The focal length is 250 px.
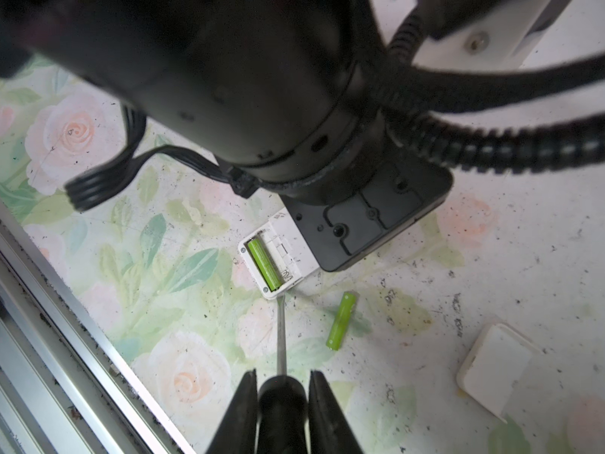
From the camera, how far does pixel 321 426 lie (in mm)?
62

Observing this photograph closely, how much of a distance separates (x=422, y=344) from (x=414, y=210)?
0.141 metres

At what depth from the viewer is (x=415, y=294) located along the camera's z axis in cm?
21.5

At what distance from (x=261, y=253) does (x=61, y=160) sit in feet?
0.793

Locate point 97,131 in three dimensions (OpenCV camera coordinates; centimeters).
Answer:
(-22.1, -9.5, 26.1)

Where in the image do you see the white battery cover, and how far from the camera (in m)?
[496, 369], 0.198 m

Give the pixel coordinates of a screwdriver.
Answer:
[281,334]

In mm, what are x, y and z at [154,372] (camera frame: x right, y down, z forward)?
(-124, 114, 198)

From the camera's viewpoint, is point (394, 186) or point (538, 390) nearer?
point (394, 186)

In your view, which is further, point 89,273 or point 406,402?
point 89,273

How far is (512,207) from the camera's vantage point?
236 millimetres

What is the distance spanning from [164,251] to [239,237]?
0.071 m

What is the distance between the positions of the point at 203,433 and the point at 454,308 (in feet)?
0.723

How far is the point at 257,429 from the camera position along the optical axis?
69 millimetres

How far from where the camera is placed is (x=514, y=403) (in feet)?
0.637

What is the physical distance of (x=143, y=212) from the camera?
0.774 feet

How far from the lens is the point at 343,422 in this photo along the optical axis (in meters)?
0.063

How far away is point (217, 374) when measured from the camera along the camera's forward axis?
0.649 feet

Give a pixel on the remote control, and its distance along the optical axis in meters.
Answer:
[290, 252], 0.206 meters

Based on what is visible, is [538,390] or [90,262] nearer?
[538,390]
